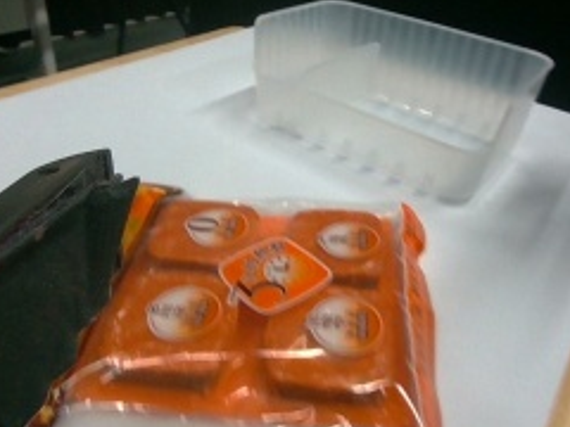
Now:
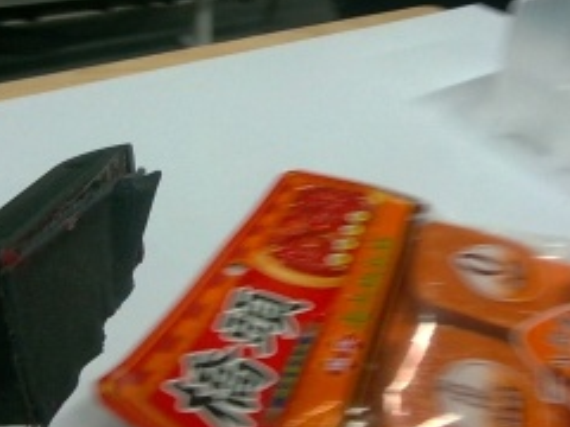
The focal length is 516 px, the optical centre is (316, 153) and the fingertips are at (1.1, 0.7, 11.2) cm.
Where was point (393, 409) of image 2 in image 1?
[112, 329]
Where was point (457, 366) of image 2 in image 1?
[166, 294]
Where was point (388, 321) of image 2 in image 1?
[127, 274]
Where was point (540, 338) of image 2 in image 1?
[236, 265]
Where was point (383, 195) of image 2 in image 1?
[145, 188]
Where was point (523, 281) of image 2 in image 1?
[235, 230]
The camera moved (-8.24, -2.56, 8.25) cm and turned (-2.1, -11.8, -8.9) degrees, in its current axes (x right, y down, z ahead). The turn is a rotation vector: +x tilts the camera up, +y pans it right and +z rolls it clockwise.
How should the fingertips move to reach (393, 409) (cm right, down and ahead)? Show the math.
Match in image 1: (112, 329)
Lens distortion: small
Corrected for the turn = (112, 329) rotated by (2.1, 11.8, 8.9) degrees = (207, 275)
Disparity in x = 207 - 393 = -186 px
Pixels from centre = 207 - 316 = -109 px
Depth = (focal length * move right - pixels from centre * move ahead) / disparity = (516 * (-8.24) - (-109) * 8.25) / (-186) = (-4251.84 - (-899.25)) / (-186) = -3352.59 / (-186) = 18.0 cm
Right of the camera = (x - centre x) * depth / focal length = (393 - 316) * 18.0 / 516 = 2.7 cm
Down from the camera = (y - centre y) * depth / focal length = (409 - 153) * 18.0 / 516 = 8.9 cm
From the fingertips = (right, down, depth) - fingertips = (2.7, 8.9, 18.0) - (1.1, 0.7, 11.2) = (1.6, 8.2, 6.8) cm
Is that point where the fingertips would close? no
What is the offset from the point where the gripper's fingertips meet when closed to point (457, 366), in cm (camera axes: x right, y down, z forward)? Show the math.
Match in image 1: (166, 294)
Lens distortion: small
Corrected for the turn = (166, 294) rotated by (2.1, 11.8, 8.9) degrees = (259, 253)
Disparity in x = 259 - 457 = -198 px
Pixels from centre = 259 - 316 = -57 px
Depth = (focal length * move right - pixels from centre * move ahead) / disparity = (516 * (-8.24) - (-57) * 8.25) / (-198) = (-4251.84 - (-470.25)) / (-198) = -3781.59 / (-198) = 19.1 cm
Right of the camera = (x - centre x) * depth / focal length = (457 - 316) * 19.1 / 516 = 5.2 cm
Down from the camera = (y - centre y) * depth / focal length = (366 - 153) * 19.1 / 516 = 7.9 cm
From the fingertips = (right, down, depth) - fingertips = (5.2, 7.9, 19.1) - (1.1, 0.7, 11.2) = (4.1, 7.2, 7.9) cm
Is that point where the fingertips would close? no
